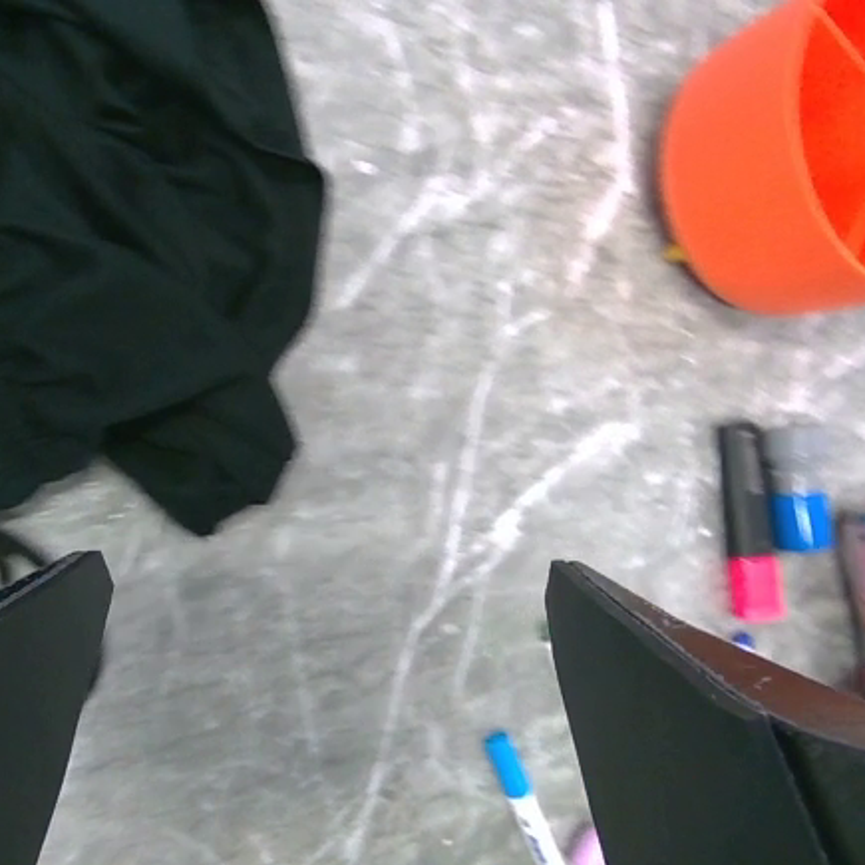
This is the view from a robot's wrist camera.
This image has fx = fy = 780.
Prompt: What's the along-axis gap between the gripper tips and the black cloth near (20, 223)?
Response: Still 13.8cm.

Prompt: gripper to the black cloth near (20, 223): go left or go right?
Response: That's left.

